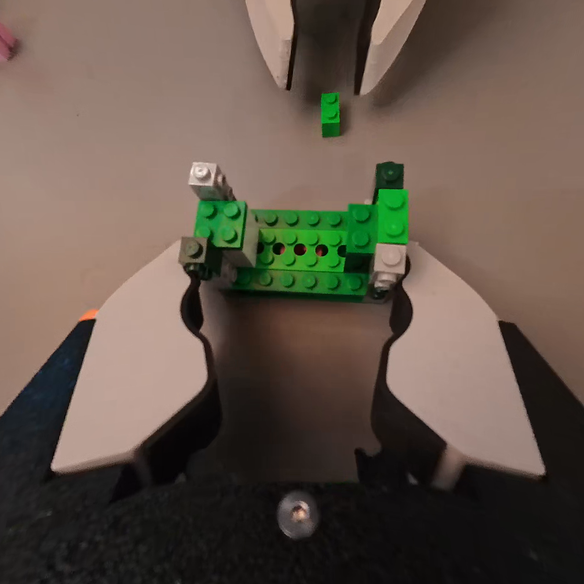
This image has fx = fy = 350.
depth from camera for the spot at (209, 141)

Around 16.5 centimetres.

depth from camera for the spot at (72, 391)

Around 7.3 centimetres.

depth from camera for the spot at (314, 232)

Around 12.9 centimetres.

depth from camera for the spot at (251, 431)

Around 13.5 centimetres.

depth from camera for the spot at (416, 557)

Around 4.8 centimetres.

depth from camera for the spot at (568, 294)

Around 13.4 centimetres.

